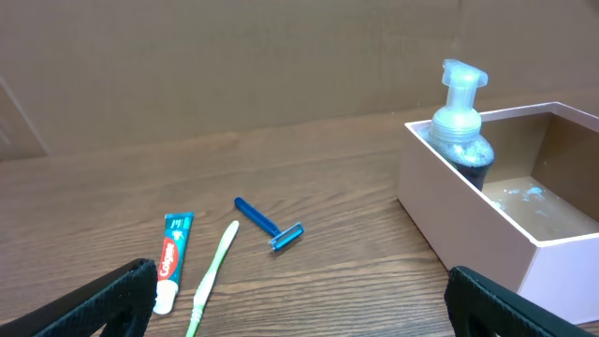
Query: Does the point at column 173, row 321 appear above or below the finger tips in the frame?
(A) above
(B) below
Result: B
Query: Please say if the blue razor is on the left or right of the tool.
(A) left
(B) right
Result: A
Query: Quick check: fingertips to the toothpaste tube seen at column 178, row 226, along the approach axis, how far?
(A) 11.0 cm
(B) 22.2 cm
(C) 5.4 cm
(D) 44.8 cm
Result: B
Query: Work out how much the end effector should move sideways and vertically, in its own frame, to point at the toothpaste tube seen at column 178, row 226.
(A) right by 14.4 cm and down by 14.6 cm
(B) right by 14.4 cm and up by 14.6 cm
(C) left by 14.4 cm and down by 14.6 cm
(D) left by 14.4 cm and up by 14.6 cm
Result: C
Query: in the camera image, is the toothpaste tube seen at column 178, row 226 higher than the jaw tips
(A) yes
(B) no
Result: A
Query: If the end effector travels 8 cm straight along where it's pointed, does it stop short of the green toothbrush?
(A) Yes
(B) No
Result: A
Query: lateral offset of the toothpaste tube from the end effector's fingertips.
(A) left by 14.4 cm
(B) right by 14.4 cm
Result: A
